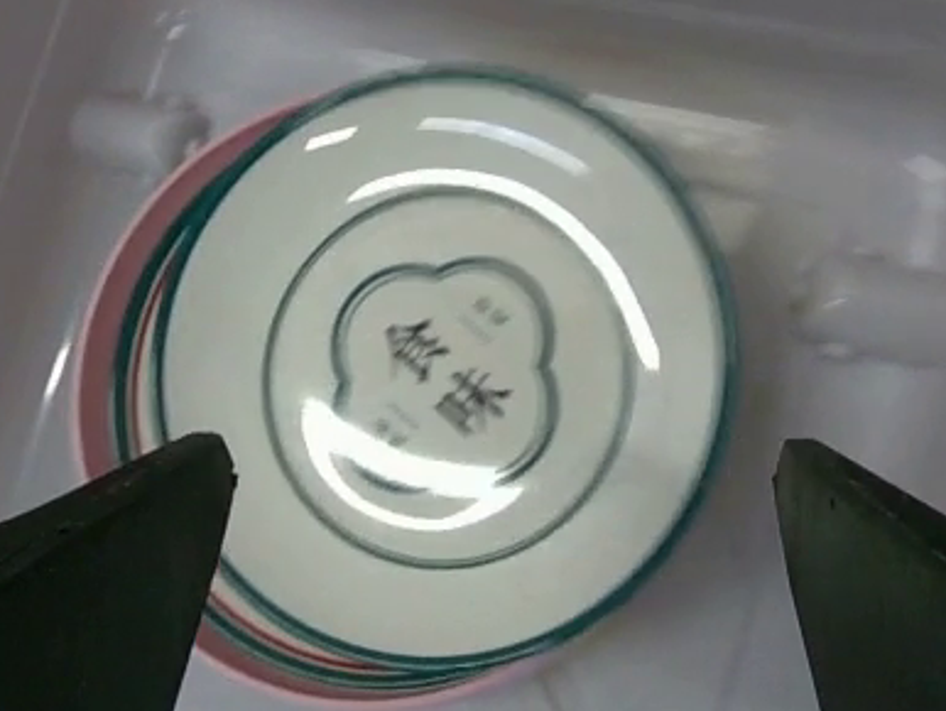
* **jaw tip to the white plate located at 469,356 distance:** 159 mm
